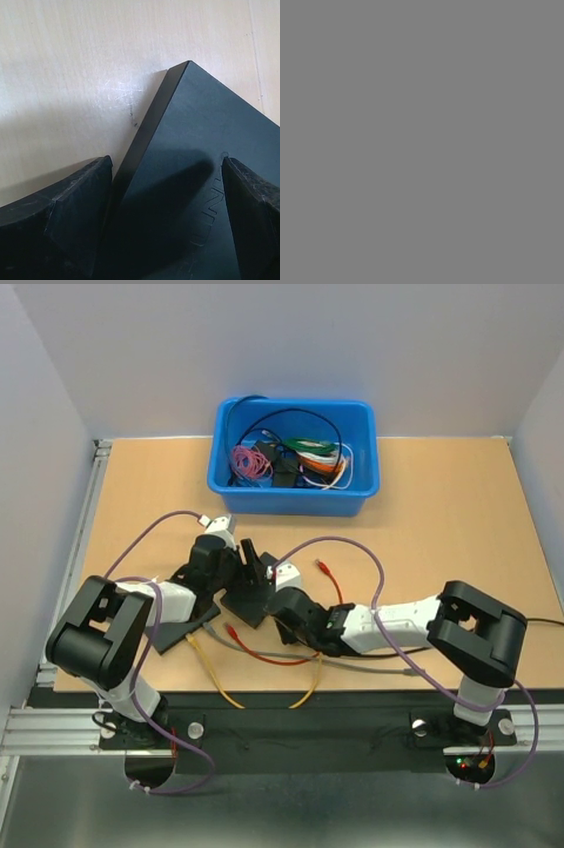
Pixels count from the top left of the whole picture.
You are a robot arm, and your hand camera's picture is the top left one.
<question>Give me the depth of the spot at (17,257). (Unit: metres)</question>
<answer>0.069 m, roughly.</answer>
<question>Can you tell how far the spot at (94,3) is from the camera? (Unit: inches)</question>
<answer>5.9 in, roughly.</answer>
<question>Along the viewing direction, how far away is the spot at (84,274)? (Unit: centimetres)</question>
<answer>Approximately 11.4 cm.</answer>
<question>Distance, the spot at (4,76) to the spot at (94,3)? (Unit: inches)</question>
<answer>I'd say 2.3 in.</answer>
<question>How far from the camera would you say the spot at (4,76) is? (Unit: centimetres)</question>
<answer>13.7 cm from the camera.</answer>
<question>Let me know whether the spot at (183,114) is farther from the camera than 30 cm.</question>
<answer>Nope</answer>
